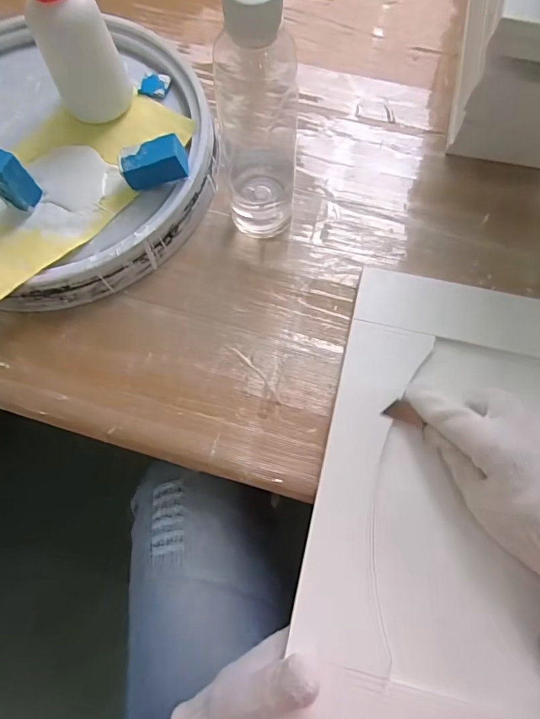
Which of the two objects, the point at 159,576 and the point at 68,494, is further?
the point at 68,494

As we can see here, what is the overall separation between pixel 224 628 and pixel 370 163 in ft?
1.380

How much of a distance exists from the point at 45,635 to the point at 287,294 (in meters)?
1.190

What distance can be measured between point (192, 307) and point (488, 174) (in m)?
0.294

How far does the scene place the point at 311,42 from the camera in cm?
46.5

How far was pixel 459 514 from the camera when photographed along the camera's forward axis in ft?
1.056

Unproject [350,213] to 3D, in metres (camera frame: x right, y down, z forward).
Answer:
(0.072, -0.132, 0.410)

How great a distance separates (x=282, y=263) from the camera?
1.293 feet

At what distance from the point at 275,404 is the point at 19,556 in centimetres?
106.5

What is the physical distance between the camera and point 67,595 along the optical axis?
1163 millimetres

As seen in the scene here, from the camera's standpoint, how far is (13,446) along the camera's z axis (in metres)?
1.096

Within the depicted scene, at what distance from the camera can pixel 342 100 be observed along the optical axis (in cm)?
44.8

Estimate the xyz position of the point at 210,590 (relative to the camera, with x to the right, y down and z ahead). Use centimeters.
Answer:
(-4.8, 18.4, 36.4)

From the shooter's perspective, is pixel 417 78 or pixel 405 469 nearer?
pixel 405 469

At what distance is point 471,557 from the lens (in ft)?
1.031

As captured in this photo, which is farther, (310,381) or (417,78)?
(417,78)

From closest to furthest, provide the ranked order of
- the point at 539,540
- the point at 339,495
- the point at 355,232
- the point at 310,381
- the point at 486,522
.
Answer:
the point at 539,540
the point at 486,522
the point at 339,495
the point at 310,381
the point at 355,232

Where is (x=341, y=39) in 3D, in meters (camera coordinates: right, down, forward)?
(0.074, -0.330, 0.470)

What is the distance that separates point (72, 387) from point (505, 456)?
12.40 inches

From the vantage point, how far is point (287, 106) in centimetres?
43.9

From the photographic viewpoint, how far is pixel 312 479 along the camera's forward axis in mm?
337

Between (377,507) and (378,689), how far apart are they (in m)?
0.109

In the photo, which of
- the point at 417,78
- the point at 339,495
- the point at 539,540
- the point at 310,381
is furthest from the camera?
the point at 417,78
